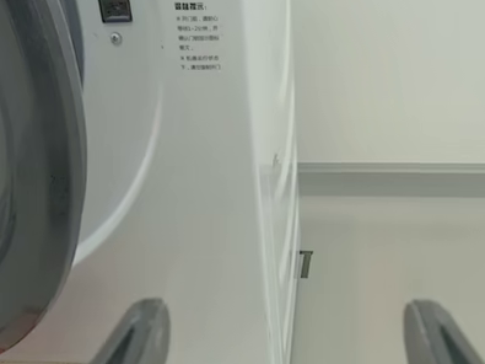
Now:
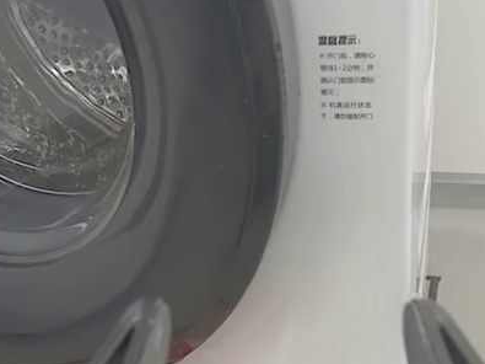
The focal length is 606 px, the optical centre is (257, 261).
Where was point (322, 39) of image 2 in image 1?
[177, 5]
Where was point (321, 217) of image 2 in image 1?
[186, 153]
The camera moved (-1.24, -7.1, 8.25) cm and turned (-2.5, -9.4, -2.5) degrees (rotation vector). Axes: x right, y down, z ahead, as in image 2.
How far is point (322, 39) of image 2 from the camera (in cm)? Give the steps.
Match in image 1: (177, 5)
Lens distortion: small
Without the rotation = (177, 5) rotated by (2.5, 9.4, 2.5) degrees = (288, -26)
Parallax in y = -26 - 39 = -65 px
Pixels from centre = -26 - 261 = -287 px
Depth = (focal length * move down - pixels from centre * move ahead) / parallax = (606 * (-7.1) - (-287) * 8.25) / (-65) = (-4302.6 - (-2367.75)) / (-65) = -1934.85 / (-65) = 29.8 cm
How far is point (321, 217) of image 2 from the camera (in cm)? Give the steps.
Match in image 1: (186, 153)
Lens distortion: small
Without the rotation = (186, 153) rotated by (2.5, 9.4, 2.5) degrees = (291, 125)
Parallax in y = 125 - 217 = -92 px
Pixels from centre = 125 - 261 = -136 px
Depth = (focal length * move down - pixels from centre * move ahead) / parallax = (606 * (-7.1) - (-136) * 8.25) / (-92) = (-4302.6 - (-1122)) / (-92) = -3180.6 / (-92) = 34.6 cm
